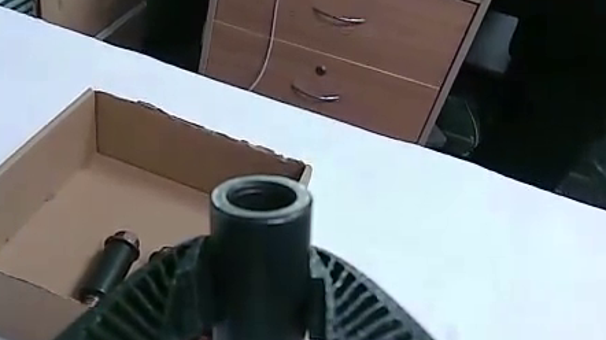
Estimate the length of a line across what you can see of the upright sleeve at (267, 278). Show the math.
Actual span ≈ 2.1 cm
Opposite edges: (214, 278), (309, 278)
Apparent span = 309 − 214 = 95 px
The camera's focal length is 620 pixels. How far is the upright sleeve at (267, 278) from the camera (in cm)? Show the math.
Distance from the camera = focal length × actual span / apparent span = 620 × 2.1 / 95 = 13.7 cm
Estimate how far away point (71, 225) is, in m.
0.394
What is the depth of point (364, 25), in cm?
158.2
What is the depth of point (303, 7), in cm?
158.9
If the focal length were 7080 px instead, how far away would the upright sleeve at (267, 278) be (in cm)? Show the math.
Distance from the camera = focal length × actual span / apparent span = 7080 × 2.1 / 95 = 156.5 cm
